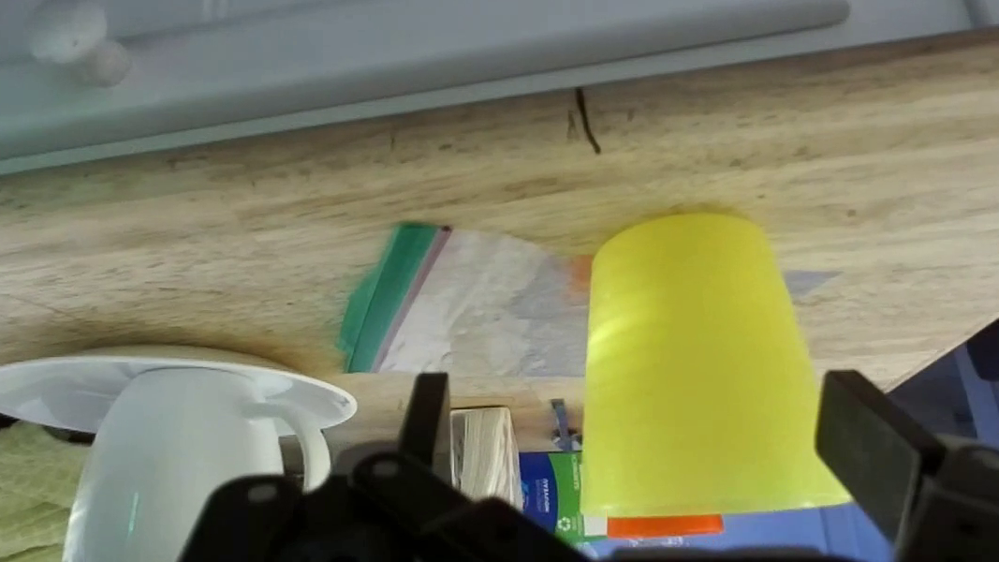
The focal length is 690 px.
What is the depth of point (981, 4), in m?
0.181
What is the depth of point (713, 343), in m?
0.189
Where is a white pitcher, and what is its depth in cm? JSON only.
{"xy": [175, 448], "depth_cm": 29.9}
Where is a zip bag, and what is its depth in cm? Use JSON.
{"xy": [494, 299], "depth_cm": 27.2}
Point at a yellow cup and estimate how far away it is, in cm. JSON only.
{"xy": [698, 372], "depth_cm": 18.4}
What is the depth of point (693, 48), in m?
0.204
